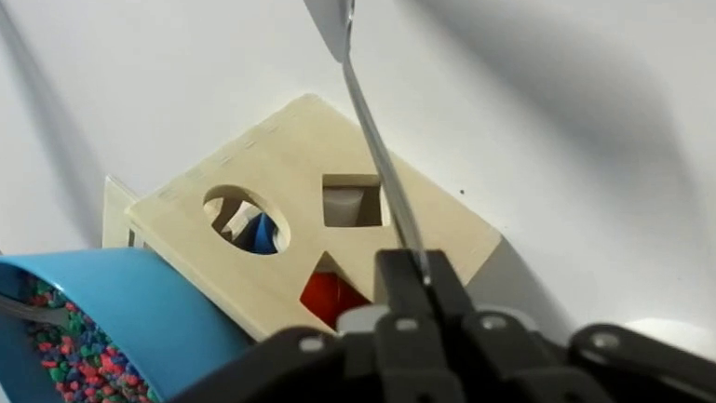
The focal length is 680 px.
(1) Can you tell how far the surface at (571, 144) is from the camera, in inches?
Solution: I'd say 13.3 in.
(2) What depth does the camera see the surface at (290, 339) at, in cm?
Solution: About 12.0 cm.
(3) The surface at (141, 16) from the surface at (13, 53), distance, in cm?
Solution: Straight line: 19.5 cm.
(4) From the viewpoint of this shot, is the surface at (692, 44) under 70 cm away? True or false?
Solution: True.
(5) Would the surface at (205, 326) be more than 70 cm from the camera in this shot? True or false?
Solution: False.
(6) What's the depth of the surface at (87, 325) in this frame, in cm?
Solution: The surface at (87, 325) sits about 30.9 cm away.
